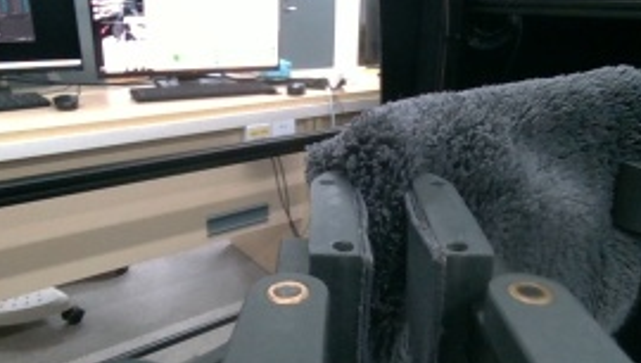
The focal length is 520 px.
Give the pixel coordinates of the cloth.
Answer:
[390, 290]

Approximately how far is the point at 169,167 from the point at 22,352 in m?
0.916

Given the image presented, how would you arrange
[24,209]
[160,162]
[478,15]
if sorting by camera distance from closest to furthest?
[160,162] → [24,209] → [478,15]

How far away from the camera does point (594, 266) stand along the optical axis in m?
0.179

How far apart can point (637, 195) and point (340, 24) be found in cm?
543.6

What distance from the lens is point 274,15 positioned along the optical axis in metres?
1.765

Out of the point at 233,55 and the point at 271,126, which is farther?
the point at 233,55

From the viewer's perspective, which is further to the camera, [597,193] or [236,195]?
[236,195]

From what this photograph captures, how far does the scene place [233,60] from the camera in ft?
5.695

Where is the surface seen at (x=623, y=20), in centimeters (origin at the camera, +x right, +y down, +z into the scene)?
(68.2, -36.5, 115.1)

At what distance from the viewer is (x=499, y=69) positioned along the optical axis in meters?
1.433

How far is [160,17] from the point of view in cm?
157.4

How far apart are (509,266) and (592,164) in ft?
0.165

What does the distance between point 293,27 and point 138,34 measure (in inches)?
142.57

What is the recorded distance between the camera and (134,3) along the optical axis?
1521 mm

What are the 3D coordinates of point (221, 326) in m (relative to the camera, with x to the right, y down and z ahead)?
(-0.322, 0.472, 1.674)

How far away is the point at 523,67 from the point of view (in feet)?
4.580

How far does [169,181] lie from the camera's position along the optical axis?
1396mm
